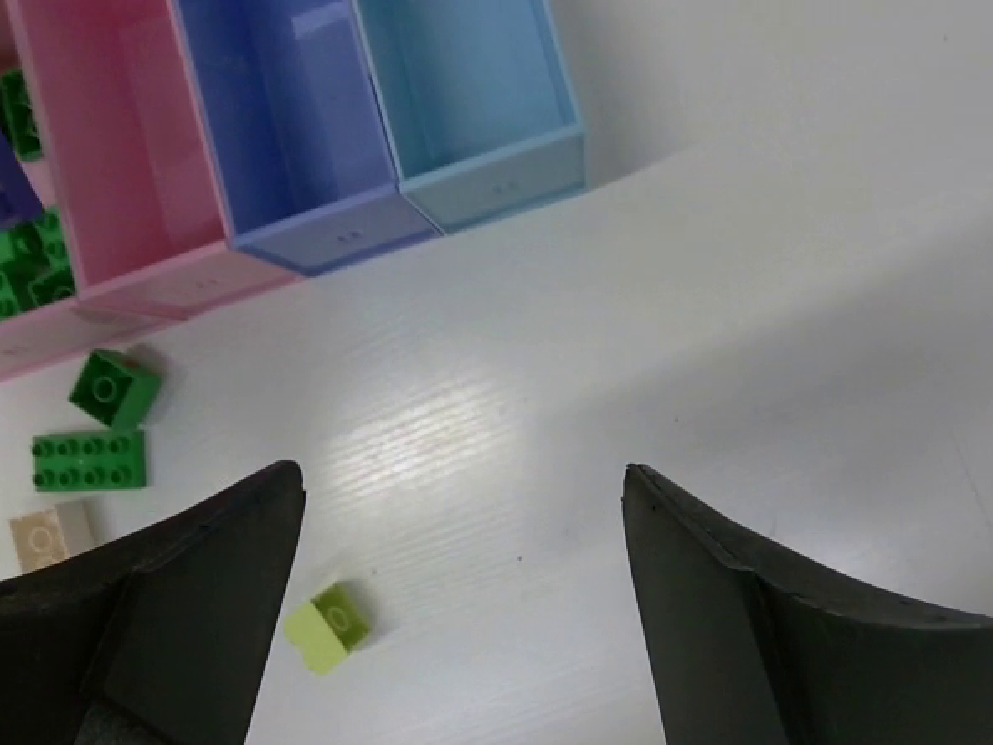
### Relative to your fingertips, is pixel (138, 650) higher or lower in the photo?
lower

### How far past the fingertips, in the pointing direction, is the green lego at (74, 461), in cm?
11.8 centimetres

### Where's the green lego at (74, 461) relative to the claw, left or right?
left

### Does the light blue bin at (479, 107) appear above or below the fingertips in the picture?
above

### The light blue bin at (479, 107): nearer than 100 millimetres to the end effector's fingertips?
no

